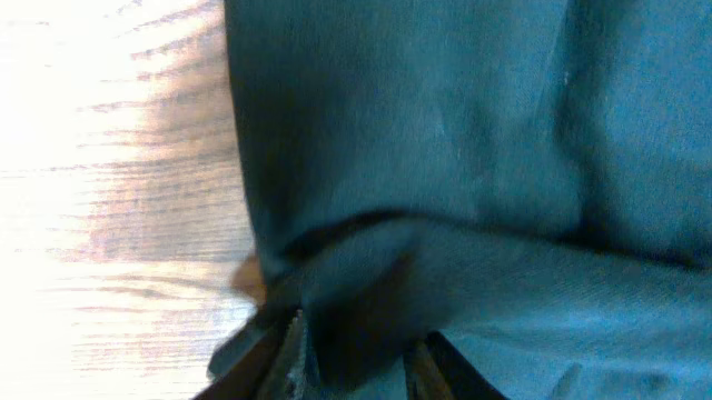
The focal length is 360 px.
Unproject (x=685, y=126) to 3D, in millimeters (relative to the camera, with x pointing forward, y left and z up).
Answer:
(125, -115, 26)

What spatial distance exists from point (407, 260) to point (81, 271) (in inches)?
5.10

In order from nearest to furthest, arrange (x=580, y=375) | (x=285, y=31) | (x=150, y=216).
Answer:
1. (x=285, y=31)
2. (x=150, y=216)
3. (x=580, y=375)

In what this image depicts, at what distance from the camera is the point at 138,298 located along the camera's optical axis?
5.83 inches

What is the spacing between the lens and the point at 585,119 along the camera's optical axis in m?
0.12

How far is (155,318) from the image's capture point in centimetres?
15.1

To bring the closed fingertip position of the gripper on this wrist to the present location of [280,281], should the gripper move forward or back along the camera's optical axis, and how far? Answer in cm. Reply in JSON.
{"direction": "forward", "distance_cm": 4.1}

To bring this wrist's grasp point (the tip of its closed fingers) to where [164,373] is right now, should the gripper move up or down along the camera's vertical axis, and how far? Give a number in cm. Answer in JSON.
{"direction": "down", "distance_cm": 4.4}

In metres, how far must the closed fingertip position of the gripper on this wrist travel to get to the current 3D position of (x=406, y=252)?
0.04

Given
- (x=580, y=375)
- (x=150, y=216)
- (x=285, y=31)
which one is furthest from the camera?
(x=580, y=375)

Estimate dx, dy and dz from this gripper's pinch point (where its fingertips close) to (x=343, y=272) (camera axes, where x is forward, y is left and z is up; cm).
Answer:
(3.0, 0.4, 0.9)

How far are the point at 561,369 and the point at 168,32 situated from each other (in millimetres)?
203

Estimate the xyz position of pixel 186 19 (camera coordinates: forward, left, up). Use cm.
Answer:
(11.8, 5.6, 6.0)

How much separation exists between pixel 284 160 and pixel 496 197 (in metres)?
0.08

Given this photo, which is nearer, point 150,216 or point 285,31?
point 285,31

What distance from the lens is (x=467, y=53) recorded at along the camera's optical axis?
0.12m

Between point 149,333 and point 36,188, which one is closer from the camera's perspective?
point 36,188

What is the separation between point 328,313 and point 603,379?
13.7 centimetres

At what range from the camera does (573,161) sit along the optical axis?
130 millimetres

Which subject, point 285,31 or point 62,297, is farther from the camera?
point 62,297

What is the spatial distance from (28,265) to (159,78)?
0.308ft

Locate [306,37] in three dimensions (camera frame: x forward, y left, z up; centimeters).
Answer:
(11.7, 1.6, 5.3)

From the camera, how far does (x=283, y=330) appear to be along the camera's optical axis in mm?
79

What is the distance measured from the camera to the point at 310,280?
0.13 meters

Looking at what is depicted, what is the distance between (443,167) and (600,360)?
10.7cm

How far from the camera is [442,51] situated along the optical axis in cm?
11.7

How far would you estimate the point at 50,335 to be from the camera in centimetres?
15.2
